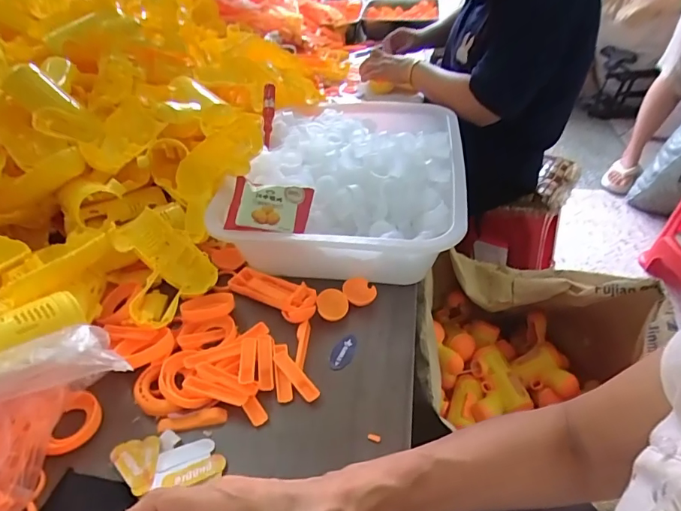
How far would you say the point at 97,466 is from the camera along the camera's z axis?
399mm

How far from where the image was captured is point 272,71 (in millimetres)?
886

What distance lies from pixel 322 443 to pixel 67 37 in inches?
27.62

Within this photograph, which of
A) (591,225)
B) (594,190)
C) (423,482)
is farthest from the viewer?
(594,190)

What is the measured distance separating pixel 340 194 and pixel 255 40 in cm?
57.9

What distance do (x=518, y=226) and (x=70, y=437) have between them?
3.319 feet

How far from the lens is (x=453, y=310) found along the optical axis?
1.05 metres

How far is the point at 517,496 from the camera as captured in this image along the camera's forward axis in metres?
0.34

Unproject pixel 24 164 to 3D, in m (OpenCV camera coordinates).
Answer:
(-0.392, -0.112, 0.570)

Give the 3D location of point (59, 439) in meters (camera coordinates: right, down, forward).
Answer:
(-0.252, 0.165, 0.412)

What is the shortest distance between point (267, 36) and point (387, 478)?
1.19m

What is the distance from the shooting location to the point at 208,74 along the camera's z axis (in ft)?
2.56

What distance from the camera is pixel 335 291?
52.4cm

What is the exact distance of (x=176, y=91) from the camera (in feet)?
2.28

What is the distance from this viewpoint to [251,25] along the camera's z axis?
1.25 m

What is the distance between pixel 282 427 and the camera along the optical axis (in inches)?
16.36

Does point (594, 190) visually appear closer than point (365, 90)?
No

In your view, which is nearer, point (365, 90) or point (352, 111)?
point (352, 111)

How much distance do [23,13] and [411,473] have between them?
894mm

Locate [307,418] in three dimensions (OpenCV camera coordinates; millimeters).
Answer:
(-30, 149, 421)

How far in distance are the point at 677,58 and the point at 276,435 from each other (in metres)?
2.35

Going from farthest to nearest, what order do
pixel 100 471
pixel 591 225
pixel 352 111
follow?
1. pixel 591 225
2. pixel 352 111
3. pixel 100 471

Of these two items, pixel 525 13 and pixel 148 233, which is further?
pixel 525 13
